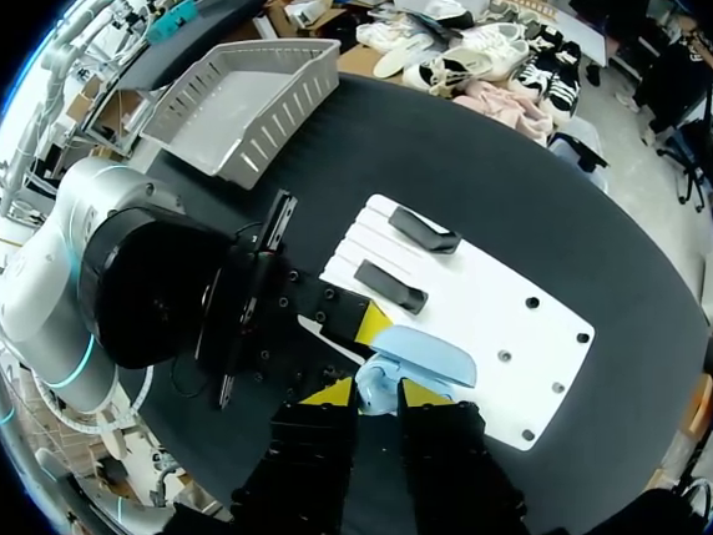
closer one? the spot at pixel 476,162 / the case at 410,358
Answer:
Comparing how far the spot at pixel 476,162 and the case at 410,358 are from the camera, the nearer is the case at 410,358.
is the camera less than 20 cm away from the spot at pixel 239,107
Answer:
No
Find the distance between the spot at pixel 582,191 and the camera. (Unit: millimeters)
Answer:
From where the picture was taken, the spot at pixel 582,191 is about 234 mm away.
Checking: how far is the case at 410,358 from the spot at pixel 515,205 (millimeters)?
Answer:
The distance separating the case at 410,358 and the spot at pixel 515,205 is roughly 240 mm.
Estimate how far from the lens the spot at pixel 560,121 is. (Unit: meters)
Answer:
The range from the camera to the spot at pixel 560,121 is 0.462 m.
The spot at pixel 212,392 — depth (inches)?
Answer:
From where the picture was taken, the spot at pixel 212,392 is about 5.1 in away.
